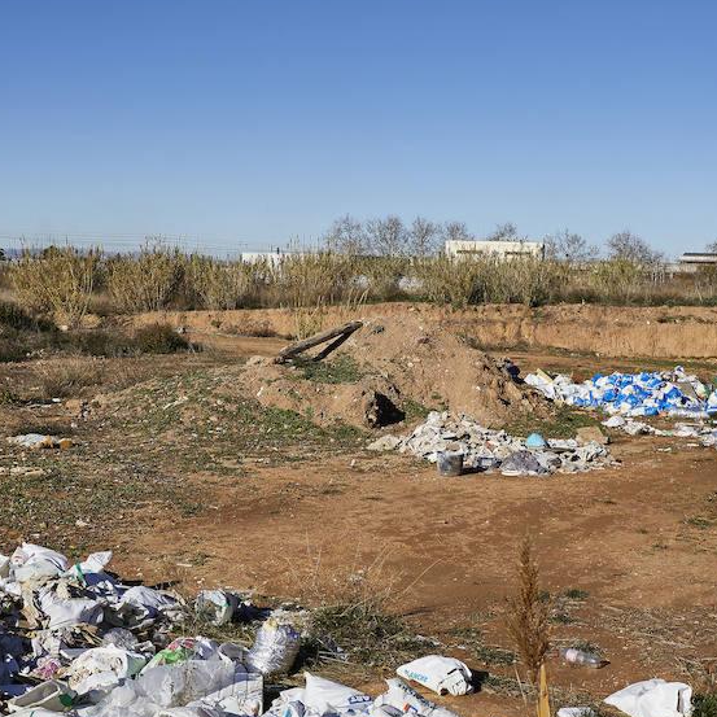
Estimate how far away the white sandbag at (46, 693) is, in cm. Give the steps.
Edges: (10, 700), (73, 705)
True span ≈ 27.1 cm
Span in the image = √((73 - 10)² + (705 - 700)²) = 63 px
Focal length ≈ 1020 px
Depth = focal length × true span / span in the image = 1020 × 27.1 / 63 = 438.8 cm
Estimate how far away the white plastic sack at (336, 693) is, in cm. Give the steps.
Edges: (304, 680), (371, 703)
True span ≈ 31.6 cm
Span in the image = √((371 - 304)² + (703 - 680)²) = 71 px
Depth = focal length × true span / span in the image = 1020 × 31.6 / 71 = 454.0 cm
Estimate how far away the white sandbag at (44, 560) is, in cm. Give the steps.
Edges: (9, 563), (70, 563)
True span ≈ 38.0 cm
Span in the image = 70 - 9 = 61 px
Depth = focal length × true span / span in the image = 1020 × 38.0 / 61 = 635.4 cm
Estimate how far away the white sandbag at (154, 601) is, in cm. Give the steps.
Edges: (124, 590), (180, 610)
True span ≈ 35.0 cm
Span in the image = √((180 - 124)² + (610 - 590)²) = 59 px
Depth = focal length × true span / span in the image = 1020 × 35.0 / 59 = 605.1 cm
